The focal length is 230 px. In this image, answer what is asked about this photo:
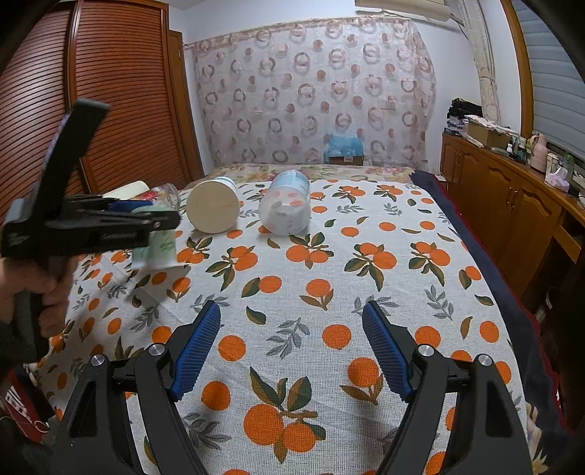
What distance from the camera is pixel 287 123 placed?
192.5cm

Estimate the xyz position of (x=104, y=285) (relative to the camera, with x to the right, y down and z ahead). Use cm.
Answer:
(-24.9, 5.2, 21.8)

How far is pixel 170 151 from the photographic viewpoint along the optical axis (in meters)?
1.164

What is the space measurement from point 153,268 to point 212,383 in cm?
17.3

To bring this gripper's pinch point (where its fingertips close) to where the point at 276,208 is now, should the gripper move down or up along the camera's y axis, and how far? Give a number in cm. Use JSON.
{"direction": "up", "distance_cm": 7.8}

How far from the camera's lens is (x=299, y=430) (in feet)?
0.319

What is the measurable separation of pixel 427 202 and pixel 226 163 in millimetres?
2330

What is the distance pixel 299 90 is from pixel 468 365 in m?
2.217

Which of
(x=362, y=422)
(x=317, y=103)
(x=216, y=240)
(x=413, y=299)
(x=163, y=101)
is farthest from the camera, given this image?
(x=317, y=103)

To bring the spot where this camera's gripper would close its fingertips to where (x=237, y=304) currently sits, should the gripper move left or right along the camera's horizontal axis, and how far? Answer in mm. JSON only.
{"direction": "left", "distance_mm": 47}

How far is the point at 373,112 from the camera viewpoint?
1687mm

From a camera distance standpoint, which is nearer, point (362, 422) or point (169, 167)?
point (362, 422)

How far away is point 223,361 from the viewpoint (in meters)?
0.139

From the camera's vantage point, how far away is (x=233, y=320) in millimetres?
169

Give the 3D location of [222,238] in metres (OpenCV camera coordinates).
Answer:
(-0.087, -0.010, 0.275)

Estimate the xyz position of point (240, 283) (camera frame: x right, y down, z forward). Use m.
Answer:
(-0.048, 0.035, 0.205)

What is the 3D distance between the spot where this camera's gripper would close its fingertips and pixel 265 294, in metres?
0.067

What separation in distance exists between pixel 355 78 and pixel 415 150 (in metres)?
0.863

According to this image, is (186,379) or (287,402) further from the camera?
(287,402)

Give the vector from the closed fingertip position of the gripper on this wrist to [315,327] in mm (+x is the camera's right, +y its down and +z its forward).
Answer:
(16, 24, 29)

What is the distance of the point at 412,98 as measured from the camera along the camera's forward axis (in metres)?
1.477

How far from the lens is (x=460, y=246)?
21.0 cm

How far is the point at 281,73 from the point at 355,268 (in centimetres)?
216.1

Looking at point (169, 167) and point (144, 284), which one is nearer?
point (144, 284)

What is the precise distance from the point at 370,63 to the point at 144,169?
1.960 meters

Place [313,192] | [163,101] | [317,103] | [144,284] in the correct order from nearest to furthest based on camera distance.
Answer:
[144,284]
[313,192]
[163,101]
[317,103]

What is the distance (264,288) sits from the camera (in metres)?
0.198
